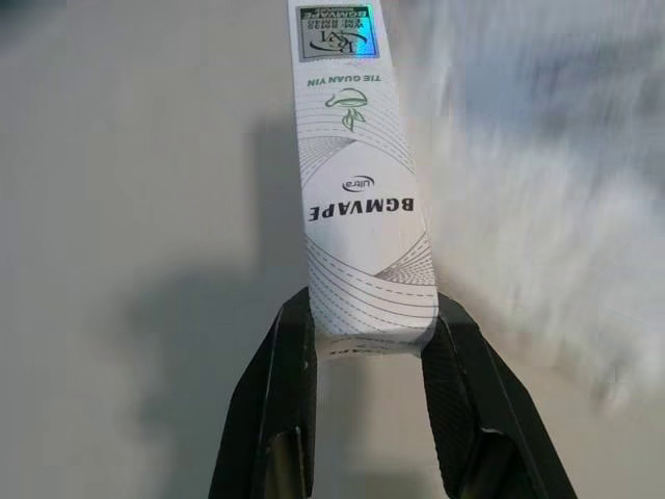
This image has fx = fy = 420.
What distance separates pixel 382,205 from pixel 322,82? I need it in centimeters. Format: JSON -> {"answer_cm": 4.6}
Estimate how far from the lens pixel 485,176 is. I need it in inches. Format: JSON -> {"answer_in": 7.8}
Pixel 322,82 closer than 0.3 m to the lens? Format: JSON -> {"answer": true}
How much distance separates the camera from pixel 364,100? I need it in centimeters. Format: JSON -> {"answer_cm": 12.1}
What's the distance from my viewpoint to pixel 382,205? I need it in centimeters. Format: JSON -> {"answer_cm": 10.1}
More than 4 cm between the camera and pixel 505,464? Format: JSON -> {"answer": true}
